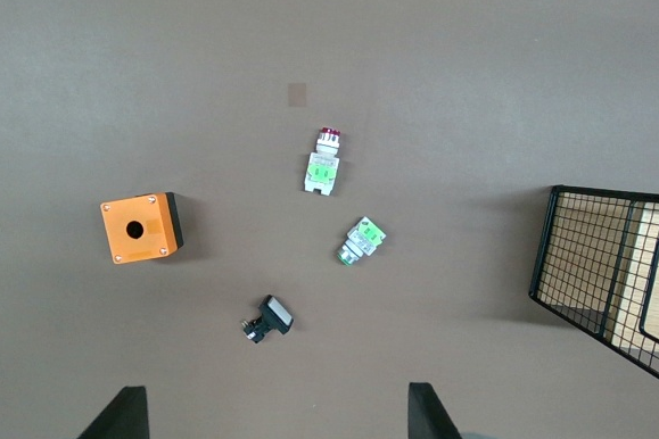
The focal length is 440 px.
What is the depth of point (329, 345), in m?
0.621
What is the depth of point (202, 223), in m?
0.598
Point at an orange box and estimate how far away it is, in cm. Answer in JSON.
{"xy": [141, 223], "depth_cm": 53.2}
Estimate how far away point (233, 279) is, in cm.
60.9
